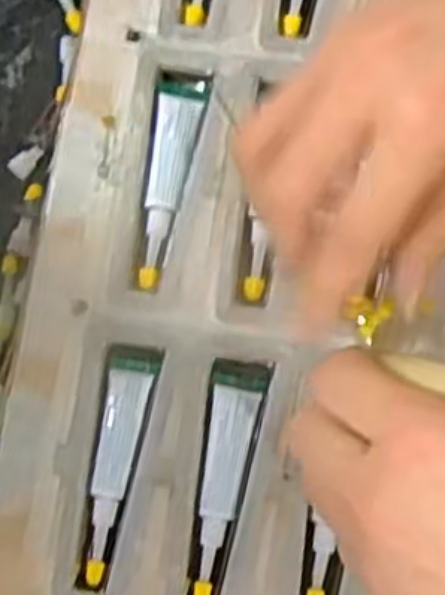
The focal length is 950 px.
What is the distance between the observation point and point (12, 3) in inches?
17.73

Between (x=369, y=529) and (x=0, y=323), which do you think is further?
(x=0, y=323)

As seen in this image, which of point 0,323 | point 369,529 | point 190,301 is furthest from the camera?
point 0,323

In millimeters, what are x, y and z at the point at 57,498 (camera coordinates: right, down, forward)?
(-61, 75, 361)

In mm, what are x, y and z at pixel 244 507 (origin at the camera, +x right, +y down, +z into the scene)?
(8, 78, 353)

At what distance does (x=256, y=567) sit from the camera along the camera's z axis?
34.6cm

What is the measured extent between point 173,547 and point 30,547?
2.08 inches

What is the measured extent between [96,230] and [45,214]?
0.021 m

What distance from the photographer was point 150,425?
0.364 meters

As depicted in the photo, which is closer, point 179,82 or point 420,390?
point 420,390

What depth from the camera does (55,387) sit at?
0.371m

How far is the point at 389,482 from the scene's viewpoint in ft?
0.852

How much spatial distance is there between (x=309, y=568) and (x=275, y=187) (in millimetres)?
149

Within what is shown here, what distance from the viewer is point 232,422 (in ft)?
1.186

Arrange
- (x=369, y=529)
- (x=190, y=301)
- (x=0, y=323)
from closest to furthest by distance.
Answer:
(x=369, y=529), (x=190, y=301), (x=0, y=323)

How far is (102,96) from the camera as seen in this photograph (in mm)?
394

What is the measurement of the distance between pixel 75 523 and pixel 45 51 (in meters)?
0.213

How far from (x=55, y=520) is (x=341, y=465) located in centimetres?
13.1

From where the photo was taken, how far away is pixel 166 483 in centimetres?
35.6

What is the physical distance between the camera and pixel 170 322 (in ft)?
1.218

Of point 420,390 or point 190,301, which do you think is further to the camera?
point 190,301

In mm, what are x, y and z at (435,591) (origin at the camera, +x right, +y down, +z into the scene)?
(58, 80, 253)

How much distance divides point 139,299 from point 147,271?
0.038 ft
